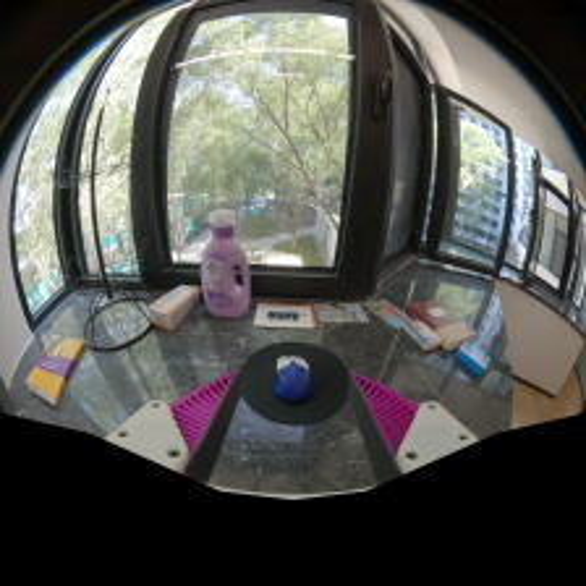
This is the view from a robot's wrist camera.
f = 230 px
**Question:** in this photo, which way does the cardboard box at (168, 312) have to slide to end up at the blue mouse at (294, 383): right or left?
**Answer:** right

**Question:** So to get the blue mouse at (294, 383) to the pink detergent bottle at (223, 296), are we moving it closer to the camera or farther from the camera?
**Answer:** farther

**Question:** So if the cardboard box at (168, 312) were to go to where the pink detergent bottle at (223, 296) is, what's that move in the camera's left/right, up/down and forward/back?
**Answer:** 12.9 centimeters to the right, 3.8 centimeters up, 5.8 centimeters forward

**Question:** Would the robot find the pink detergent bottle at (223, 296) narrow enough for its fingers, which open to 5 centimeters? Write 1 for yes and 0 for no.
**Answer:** 0

